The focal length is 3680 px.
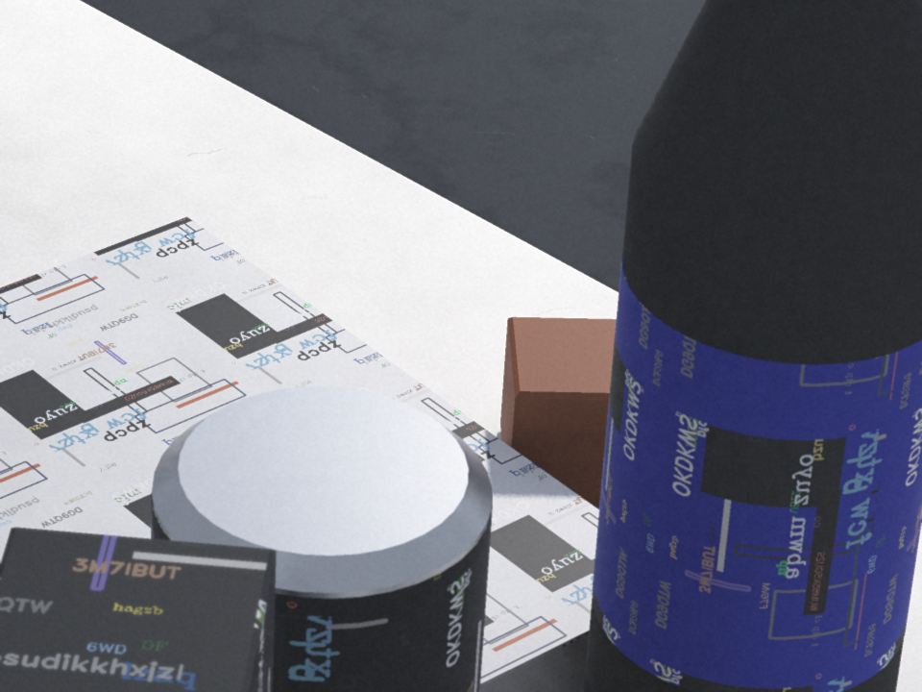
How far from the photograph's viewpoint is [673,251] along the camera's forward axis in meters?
0.636

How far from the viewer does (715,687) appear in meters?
0.677

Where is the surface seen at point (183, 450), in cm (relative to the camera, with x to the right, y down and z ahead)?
(-4.3, 1.6, 57.2)

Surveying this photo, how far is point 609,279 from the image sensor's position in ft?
8.591

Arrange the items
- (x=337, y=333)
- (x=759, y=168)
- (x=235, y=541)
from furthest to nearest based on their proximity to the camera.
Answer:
1. (x=337, y=333)
2. (x=759, y=168)
3. (x=235, y=541)

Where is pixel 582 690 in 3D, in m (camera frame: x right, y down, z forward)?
(0.024, 0.069, 0.740)

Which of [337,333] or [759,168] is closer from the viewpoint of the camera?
[759,168]

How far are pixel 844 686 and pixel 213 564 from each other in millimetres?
236

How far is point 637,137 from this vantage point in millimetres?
648

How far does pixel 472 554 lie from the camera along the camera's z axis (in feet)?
1.850

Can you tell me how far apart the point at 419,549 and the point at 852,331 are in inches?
4.40

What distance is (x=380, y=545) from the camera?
0.554 metres

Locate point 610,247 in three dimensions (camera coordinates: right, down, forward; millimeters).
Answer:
(108, -71, 2654)

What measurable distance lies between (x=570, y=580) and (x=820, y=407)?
0.114 m

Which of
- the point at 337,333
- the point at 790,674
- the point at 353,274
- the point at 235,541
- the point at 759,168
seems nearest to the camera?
the point at 235,541

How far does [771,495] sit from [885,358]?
0.033 m

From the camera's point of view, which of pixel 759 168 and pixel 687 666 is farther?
pixel 687 666

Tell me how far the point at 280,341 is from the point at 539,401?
6.5 cm

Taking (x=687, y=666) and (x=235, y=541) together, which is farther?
(x=687, y=666)

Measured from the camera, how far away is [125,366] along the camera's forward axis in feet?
2.613

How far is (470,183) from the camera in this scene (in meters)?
2.719

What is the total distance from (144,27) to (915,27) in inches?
90.57

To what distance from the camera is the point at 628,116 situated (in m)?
2.813
